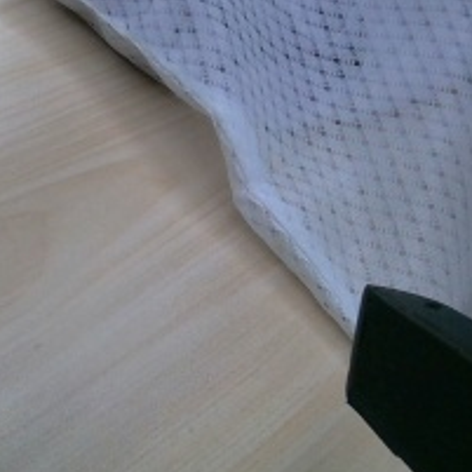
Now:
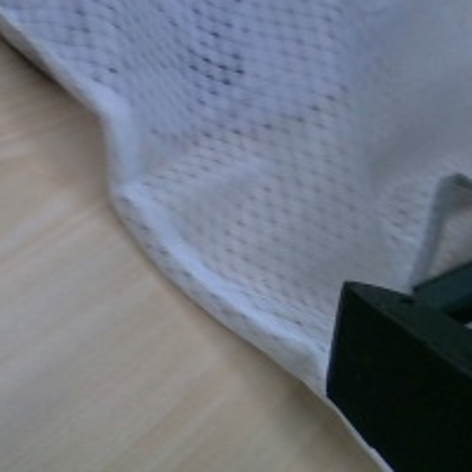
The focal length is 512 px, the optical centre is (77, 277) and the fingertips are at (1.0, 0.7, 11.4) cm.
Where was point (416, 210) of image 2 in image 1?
out of view
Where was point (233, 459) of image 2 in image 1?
[364, 470]
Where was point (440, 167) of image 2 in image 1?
out of view
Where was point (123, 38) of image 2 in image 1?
[232, 36]
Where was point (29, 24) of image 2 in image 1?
[134, 30]
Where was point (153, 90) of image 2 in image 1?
[264, 87]
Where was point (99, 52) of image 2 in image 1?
[207, 52]
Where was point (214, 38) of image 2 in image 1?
[326, 32]
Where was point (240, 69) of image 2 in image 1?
[357, 59]
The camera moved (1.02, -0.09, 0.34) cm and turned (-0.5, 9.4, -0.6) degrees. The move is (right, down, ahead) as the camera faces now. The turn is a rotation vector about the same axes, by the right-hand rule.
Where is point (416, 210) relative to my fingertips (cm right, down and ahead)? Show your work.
Match in image 1: out of view, so can't triangulate
Depth by eye: about 23.9 cm
Right of the camera: about 16.0 cm
Down from the camera: about -3.2 cm
Offset = (right, down, depth) - fingertips = (16.0, -3.2, 23.9) - (1.0, 0.7, 11.4) = (15.0, -3.9, 12.5) cm
Between the fingers? no
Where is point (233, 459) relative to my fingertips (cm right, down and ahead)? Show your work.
Match in image 1: (364, 470)
Lens distortion: small
Without the rotation = (364, 470) rotated by (0.5, -9.4, 0.6) degrees = (260, 454)
Shift in x = 260 - 233 = 27 px
Pixels from centre = 260 - 77 = 183 px
Depth = (focal length * move right - pixels from centre * move ahead) / shift = (512 * 1.02 - 183 * 0.34) / 27 = (522.24 - 62.22) / 27 = 460.02 / 27 = 17.0 cm
Right of the camera = (x - centre x) * depth / focal length = (233 - 77) * 17.0 / 512 = 5.2 cm
Down from the camera = (y - centre y) * depth / focal length = (459 - 277) * 17.0 / 512 = 6.0 cm
Offset = (right, down, depth) - fingertips = (5.2, 6.0, 17.0) - (1.0, 0.7, 11.4) = (4.2, 5.3, 5.6) cm
Between the fingers? no
